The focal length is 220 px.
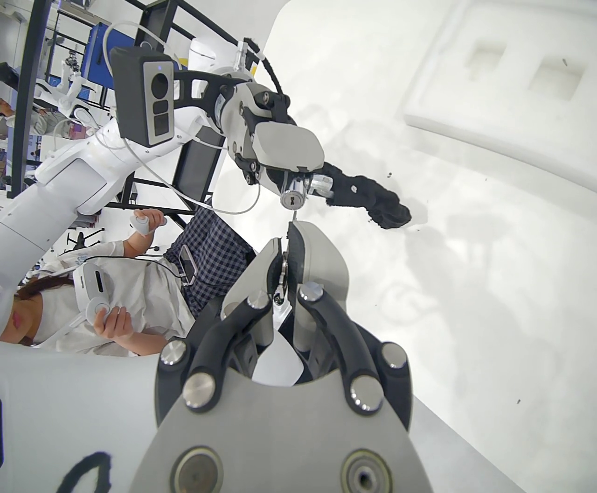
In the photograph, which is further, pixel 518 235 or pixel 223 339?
pixel 518 235

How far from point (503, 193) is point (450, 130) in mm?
115

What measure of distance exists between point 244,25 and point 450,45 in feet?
6.407

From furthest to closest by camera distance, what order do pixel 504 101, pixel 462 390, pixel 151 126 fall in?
pixel 462 390
pixel 504 101
pixel 151 126

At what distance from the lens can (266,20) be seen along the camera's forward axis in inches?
56.51

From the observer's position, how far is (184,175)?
1.285 metres

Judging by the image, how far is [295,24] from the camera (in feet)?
1.687

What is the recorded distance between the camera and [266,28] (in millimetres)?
1437

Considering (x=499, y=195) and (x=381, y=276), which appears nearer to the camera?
(x=499, y=195)

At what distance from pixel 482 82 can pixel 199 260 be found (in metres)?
0.827

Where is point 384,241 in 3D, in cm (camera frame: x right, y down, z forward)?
(16.6, 0.5, 38.5)

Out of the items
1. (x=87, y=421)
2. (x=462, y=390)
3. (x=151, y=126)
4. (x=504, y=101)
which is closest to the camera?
(x=151, y=126)

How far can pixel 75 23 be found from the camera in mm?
3401

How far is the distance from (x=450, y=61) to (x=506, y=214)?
9.11 inches

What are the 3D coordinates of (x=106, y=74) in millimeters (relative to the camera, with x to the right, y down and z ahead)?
(-1350, -1217, 1526)

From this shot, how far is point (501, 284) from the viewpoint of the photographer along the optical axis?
0.934 ft

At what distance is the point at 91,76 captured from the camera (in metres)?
1.477

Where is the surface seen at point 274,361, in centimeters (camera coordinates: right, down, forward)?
(-3.1, 24.2, 43.7)

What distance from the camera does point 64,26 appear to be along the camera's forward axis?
327.9cm

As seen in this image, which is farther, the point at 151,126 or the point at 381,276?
the point at 381,276

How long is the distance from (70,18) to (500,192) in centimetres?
655.4

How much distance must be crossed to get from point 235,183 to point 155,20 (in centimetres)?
81.7

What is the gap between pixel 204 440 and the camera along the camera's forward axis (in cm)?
4.9
